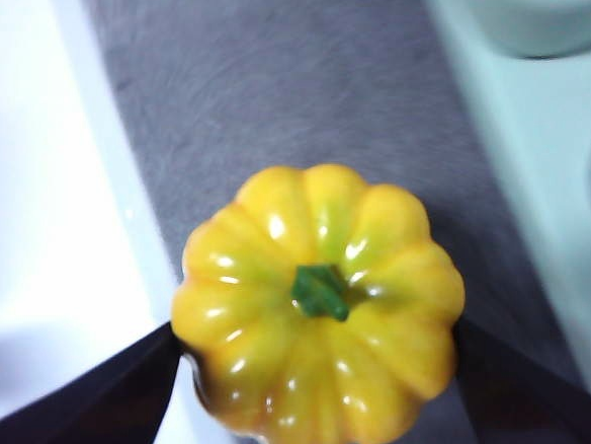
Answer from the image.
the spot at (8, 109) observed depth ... 9.8 inches.
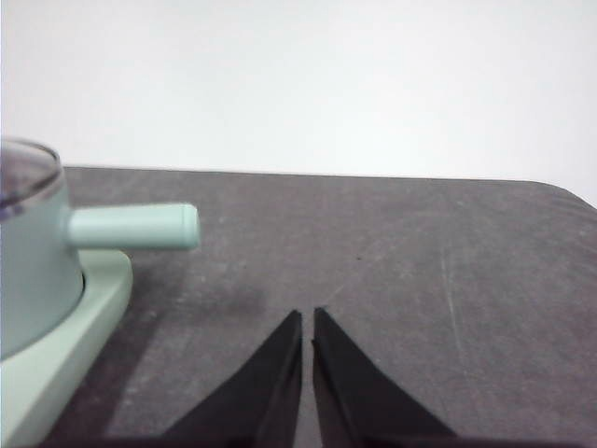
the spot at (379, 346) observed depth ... 13.6 inches.
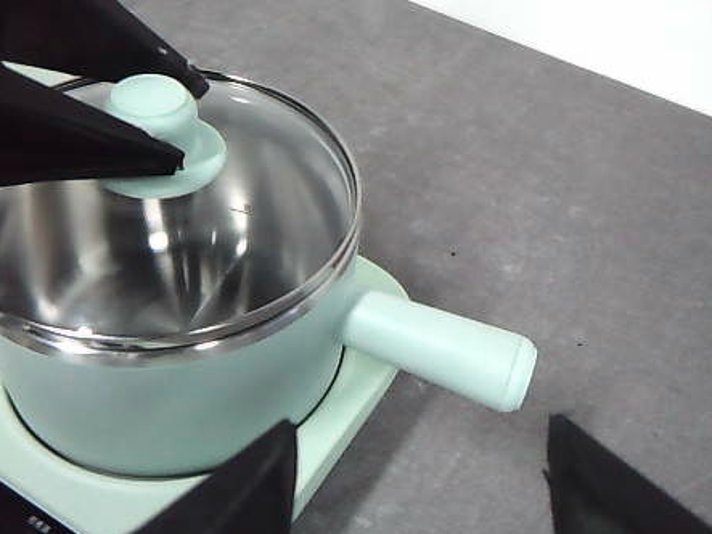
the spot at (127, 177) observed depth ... 10.5 inches.
